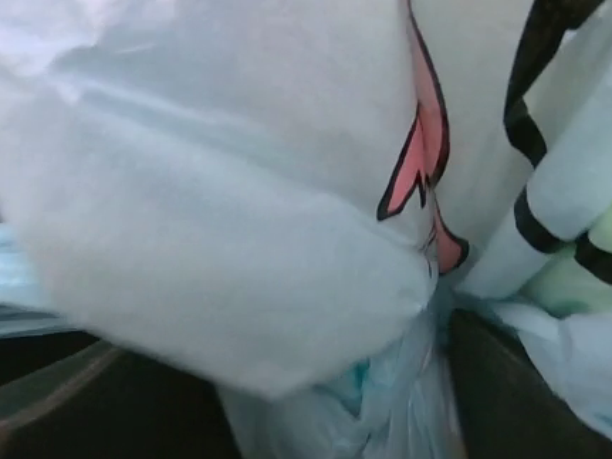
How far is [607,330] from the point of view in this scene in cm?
7.4

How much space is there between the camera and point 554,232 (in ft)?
0.297

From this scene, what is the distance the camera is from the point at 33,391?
88 mm

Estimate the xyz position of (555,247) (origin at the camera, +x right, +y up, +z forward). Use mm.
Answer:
(42, -3, 93)

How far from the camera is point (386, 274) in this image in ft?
0.332

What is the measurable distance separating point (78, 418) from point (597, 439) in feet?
0.253

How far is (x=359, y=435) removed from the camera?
0.385ft

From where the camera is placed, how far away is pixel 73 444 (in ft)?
0.288

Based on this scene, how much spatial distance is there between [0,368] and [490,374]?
113 mm

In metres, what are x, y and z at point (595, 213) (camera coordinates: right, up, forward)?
(0.044, 0.002, 0.085)

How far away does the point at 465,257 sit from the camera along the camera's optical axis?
0.379 feet

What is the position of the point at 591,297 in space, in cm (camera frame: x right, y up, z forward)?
(4.6, -1.1, 8.9)

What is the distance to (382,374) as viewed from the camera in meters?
0.114

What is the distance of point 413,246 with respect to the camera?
0.338ft
